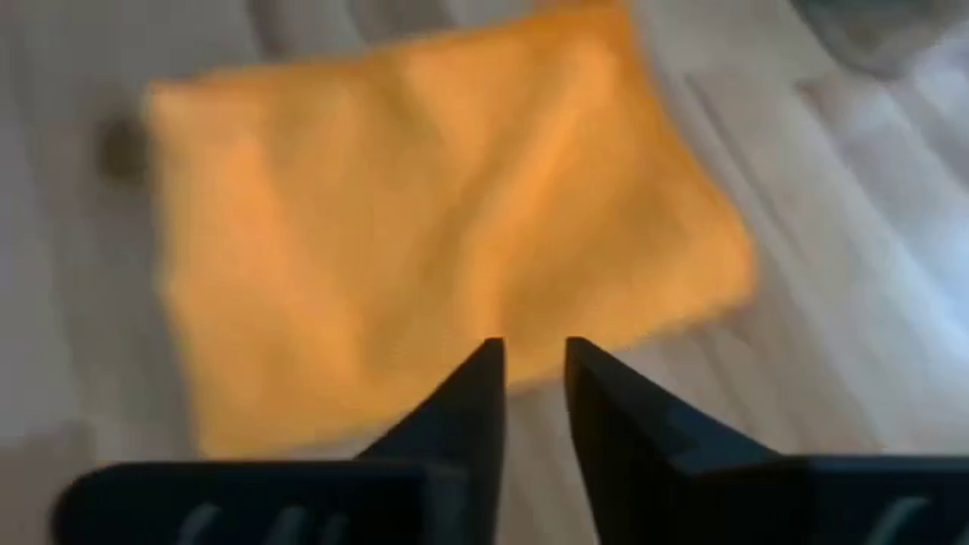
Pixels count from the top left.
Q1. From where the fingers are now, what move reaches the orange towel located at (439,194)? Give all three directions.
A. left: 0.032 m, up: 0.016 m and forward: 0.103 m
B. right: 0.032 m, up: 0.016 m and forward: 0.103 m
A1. A

